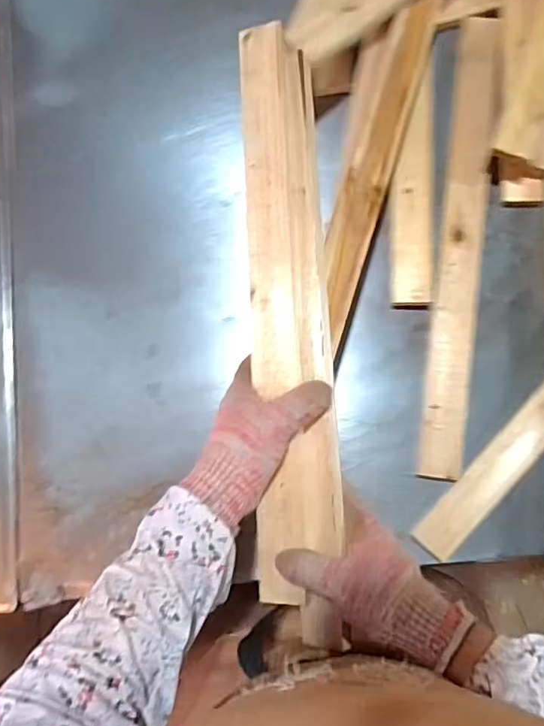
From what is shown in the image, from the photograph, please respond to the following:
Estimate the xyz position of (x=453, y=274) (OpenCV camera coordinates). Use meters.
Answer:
(0.186, -0.090, 0.561)

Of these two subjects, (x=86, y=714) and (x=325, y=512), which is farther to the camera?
(x=325, y=512)

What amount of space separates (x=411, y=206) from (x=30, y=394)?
45.1 centimetres

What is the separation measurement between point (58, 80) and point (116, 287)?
25.1cm

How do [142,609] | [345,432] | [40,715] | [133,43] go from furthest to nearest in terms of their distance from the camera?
[133,43], [345,432], [142,609], [40,715]

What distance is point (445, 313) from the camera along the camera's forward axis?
21.93 inches

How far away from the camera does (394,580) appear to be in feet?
1.305

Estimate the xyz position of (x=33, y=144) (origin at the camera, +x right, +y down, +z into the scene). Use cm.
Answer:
(-26.9, -24.6, 61.7)

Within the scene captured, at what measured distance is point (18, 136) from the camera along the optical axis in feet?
2.019

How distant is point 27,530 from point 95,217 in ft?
1.136

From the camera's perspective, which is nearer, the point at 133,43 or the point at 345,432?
the point at 345,432

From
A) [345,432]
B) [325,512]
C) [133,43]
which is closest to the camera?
[325,512]

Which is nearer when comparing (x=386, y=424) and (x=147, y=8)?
(x=386, y=424)

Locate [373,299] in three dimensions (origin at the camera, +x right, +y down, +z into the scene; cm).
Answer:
(10.8, -6.7, 58.0)

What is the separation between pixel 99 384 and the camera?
1.913 feet

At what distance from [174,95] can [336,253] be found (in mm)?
298

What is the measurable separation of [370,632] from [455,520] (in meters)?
0.178

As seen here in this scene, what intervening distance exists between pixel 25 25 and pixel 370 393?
1.874 ft

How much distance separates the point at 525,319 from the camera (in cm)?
57.4

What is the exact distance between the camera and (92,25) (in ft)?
2.084

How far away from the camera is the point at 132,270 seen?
60.4 centimetres

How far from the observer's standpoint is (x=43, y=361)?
1.933ft

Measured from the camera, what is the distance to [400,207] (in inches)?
22.66
